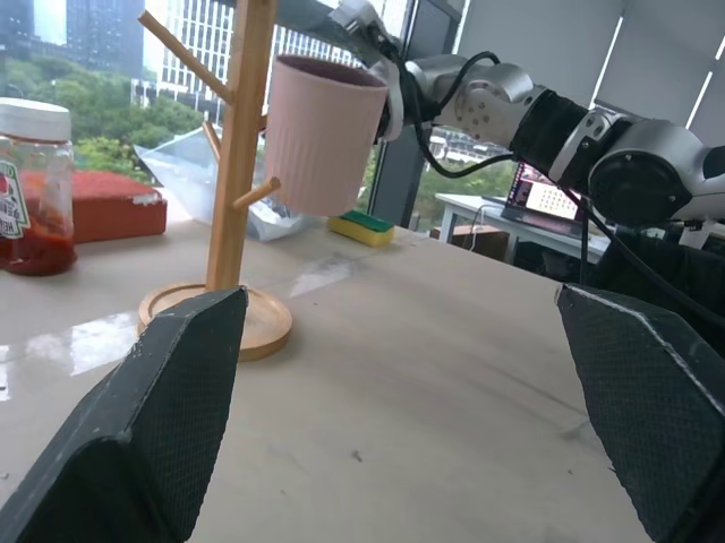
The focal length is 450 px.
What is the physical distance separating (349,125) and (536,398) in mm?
268

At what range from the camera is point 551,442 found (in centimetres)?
32.3

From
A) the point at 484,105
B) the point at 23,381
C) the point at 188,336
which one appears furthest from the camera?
the point at 484,105

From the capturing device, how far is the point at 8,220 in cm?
35.7

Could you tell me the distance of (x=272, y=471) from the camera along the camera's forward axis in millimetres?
244

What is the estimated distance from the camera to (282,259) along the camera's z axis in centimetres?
55.5

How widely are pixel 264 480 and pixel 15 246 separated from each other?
30.0cm

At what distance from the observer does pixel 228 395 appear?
0.288 ft

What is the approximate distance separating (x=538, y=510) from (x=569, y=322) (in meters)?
0.21

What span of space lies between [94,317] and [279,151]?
0.634ft

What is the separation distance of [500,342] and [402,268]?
204 mm

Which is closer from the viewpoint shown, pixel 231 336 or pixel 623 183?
pixel 231 336

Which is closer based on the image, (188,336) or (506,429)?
(188,336)

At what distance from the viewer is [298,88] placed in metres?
0.30

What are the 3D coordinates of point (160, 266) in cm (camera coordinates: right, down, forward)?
(-20.7, -0.7, 45.6)

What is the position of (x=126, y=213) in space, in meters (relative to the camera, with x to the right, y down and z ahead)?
(-0.263, -0.067, 0.494)

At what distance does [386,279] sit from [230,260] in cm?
27.0

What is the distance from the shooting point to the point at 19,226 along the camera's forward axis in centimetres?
36.0

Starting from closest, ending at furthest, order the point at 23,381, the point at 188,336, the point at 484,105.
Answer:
the point at 188,336 → the point at 23,381 → the point at 484,105

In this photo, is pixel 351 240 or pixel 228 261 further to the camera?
pixel 351 240

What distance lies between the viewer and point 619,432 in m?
0.08

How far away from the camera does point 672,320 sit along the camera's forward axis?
7.3 centimetres

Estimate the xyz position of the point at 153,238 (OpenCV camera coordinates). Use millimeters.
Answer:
(-248, -42, 528)
